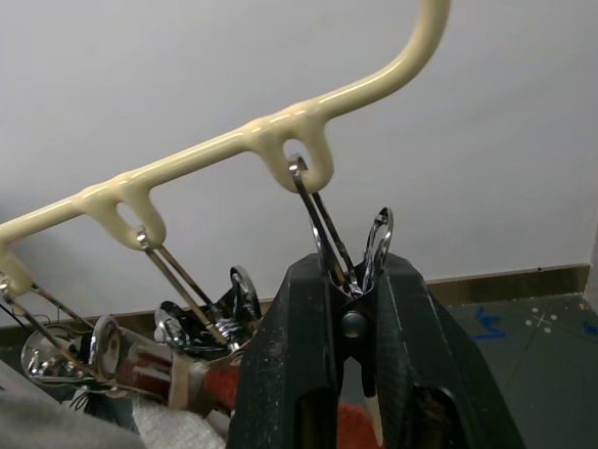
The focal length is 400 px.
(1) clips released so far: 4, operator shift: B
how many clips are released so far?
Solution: 4 clips
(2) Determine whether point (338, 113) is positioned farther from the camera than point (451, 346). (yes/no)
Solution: yes
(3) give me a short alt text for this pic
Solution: Black gripper jaws at a shiny clip hanging from a cream-coloured rack, with more clips and fabric to the left.
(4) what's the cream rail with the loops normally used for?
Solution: hanging up laundry to dry
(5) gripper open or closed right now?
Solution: It looks closed, with its jaws pinched together.
